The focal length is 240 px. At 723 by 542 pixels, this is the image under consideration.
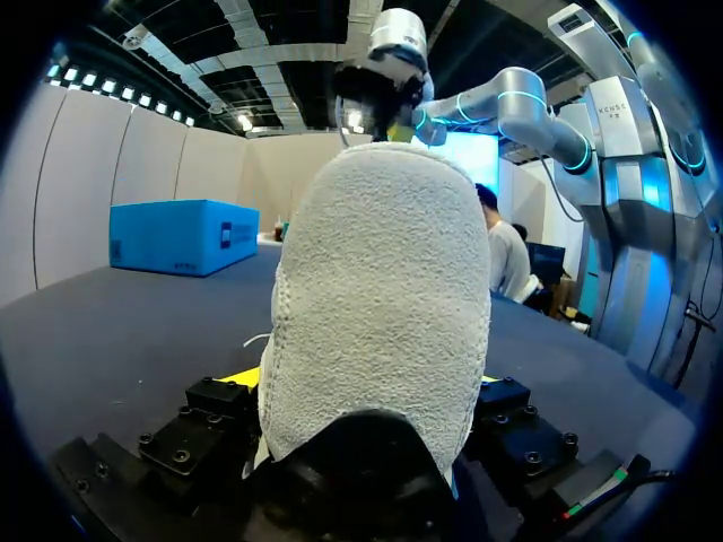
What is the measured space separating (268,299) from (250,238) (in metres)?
0.40

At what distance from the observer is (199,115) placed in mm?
3865

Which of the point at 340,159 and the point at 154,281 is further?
the point at 154,281

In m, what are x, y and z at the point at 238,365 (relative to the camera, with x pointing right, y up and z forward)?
(-0.090, -0.066, 0.154)

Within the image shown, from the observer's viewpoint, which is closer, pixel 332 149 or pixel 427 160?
pixel 427 160

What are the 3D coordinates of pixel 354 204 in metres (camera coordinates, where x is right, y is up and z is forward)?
(-0.001, 0.018, 0.058)

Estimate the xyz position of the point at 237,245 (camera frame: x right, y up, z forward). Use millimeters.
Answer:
(-300, 77, 533)

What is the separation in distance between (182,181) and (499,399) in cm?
274.7

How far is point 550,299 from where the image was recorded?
6.096 ft

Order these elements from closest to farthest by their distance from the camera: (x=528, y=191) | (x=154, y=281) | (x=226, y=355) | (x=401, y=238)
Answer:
(x=401, y=238)
(x=226, y=355)
(x=154, y=281)
(x=528, y=191)

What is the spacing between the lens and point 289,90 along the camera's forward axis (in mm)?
3805

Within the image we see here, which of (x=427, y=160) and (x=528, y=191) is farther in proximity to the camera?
(x=528, y=191)

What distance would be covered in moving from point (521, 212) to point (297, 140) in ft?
8.70

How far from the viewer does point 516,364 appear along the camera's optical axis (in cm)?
18.9

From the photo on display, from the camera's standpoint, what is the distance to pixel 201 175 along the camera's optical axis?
1.97m

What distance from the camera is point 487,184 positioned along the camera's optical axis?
1.62m

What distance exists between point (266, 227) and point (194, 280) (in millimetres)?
2328

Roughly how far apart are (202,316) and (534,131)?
2.187 ft

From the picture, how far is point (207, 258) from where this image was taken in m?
0.38

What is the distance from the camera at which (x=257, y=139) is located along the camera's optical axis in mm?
2290

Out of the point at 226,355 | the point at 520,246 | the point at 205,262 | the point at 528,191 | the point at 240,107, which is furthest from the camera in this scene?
the point at 240,107

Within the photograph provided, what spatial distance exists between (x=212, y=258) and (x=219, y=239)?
0.04 meters

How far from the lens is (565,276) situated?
6.596ft
